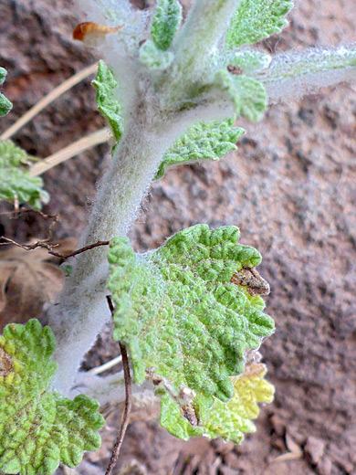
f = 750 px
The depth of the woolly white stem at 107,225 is 4 inches.
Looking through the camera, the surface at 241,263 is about 4 inches away.
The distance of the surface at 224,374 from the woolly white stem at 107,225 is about 1 inch.
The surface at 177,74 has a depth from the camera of 3 inches.
